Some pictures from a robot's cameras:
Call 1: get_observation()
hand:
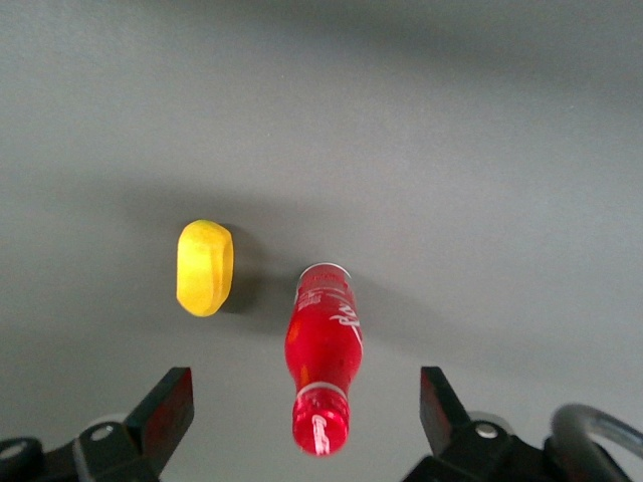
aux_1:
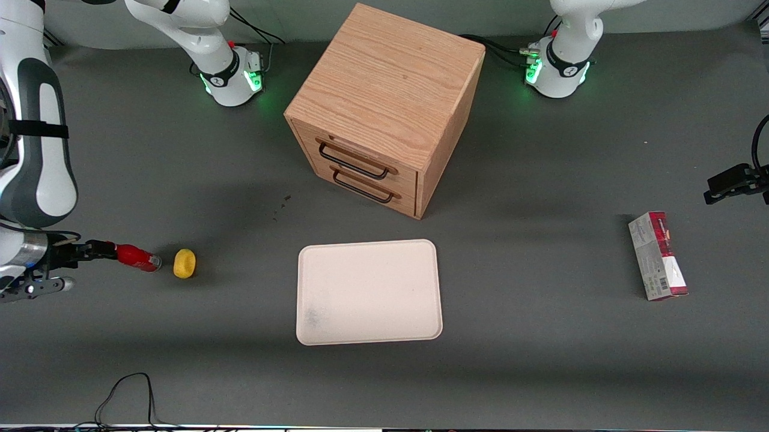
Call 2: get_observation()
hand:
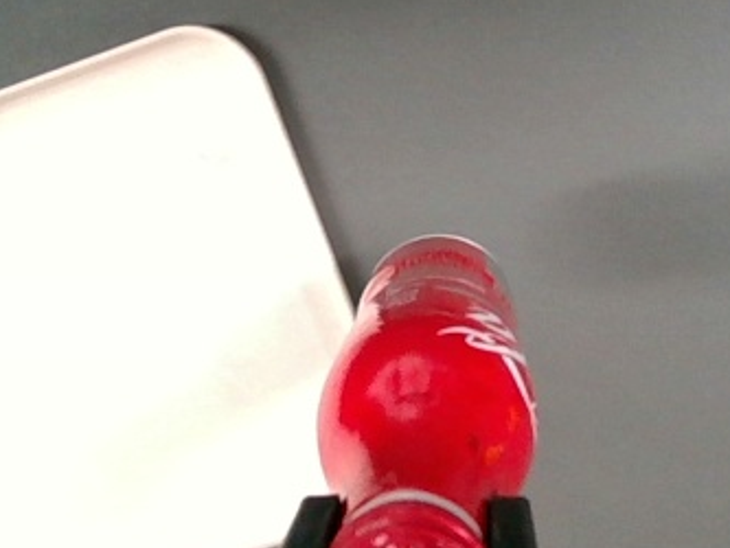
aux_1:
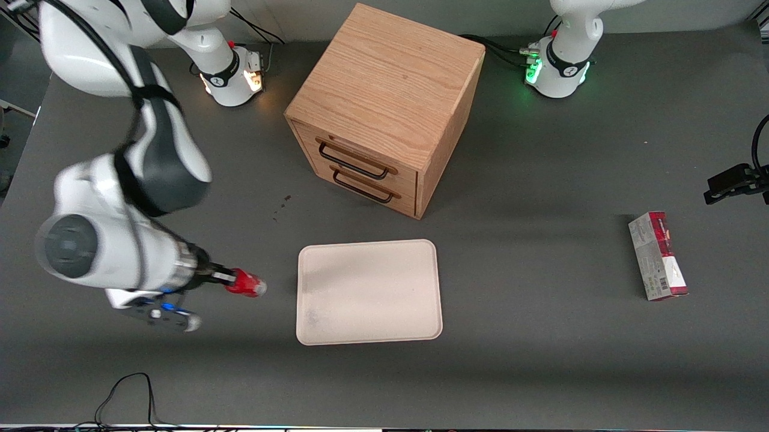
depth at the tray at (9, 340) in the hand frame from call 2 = 448 millimeters
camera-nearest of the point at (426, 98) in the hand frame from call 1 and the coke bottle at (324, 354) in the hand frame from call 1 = the coke bottle at (324, 354) in the hand frame from call 1
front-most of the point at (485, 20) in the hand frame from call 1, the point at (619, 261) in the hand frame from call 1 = the point at (485, 20) in the hand frame from call 1
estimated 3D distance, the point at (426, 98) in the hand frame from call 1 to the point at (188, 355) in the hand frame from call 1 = 311 millimeters
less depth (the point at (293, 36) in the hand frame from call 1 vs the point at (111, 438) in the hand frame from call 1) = the point at (111, 438) in the hand frame from call 1
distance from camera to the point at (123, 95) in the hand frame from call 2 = 409 millimeters
